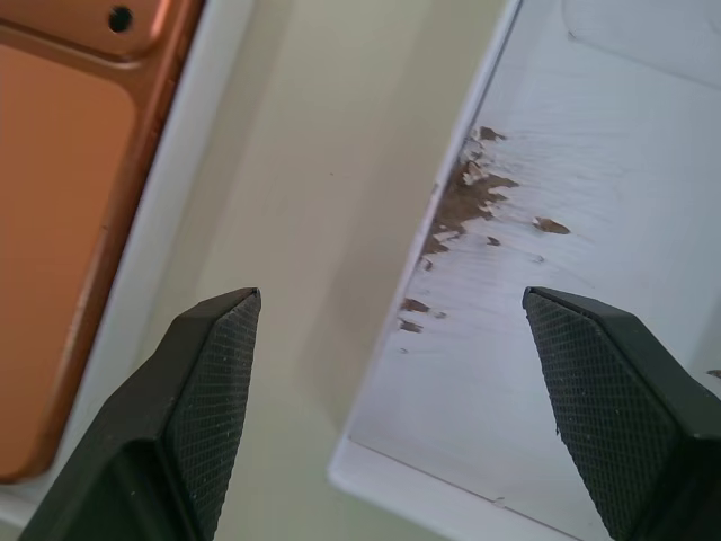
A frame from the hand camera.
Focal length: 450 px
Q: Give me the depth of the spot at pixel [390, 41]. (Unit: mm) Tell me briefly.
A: Around 133 mm.
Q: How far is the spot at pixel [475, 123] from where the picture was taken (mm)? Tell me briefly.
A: The depth is 129 mm.
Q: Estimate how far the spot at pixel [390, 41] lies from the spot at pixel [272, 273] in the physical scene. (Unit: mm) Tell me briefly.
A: Around 79 mm.
